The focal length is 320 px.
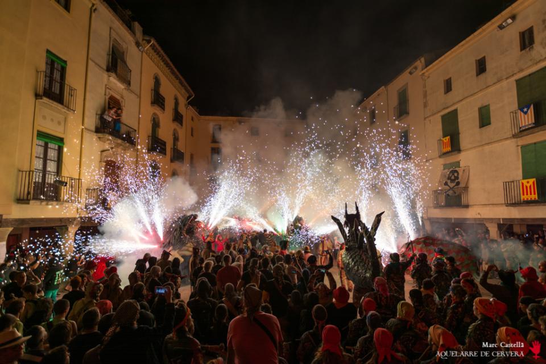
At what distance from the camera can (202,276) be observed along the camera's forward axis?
572 centimetres

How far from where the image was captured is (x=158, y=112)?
2102cm

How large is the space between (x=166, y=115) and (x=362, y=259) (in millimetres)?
19230

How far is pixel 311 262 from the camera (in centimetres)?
703

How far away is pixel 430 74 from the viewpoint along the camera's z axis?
19.4m

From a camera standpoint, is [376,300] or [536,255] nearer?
[376,300]

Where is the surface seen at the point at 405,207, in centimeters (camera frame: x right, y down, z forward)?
(839, 161, 2048)

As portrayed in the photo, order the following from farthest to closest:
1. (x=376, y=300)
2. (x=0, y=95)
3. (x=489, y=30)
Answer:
(x=489, y=30) → (x=0, y=95) → (x=376, y=300)

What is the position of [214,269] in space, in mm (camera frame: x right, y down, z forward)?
(-1210, 1824, 6699)

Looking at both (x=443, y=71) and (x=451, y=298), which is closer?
(x=451, y=298)

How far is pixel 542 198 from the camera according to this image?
12.8m

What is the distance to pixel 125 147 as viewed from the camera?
16.2m

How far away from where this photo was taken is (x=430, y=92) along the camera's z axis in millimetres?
19531

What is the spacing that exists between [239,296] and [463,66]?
712 inches

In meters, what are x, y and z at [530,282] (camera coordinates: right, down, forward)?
(3.65, 1.42, 4.57)

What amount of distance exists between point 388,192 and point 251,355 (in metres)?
20.7

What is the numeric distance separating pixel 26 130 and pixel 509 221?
763 inches

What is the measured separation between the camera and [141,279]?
6090mm

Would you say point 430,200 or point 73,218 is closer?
point 73,218

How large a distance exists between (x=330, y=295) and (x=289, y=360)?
1.04 meters

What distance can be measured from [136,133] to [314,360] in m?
17.3

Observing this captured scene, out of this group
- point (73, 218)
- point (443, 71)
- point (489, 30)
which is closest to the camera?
point (73, 218)

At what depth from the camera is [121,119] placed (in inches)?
648
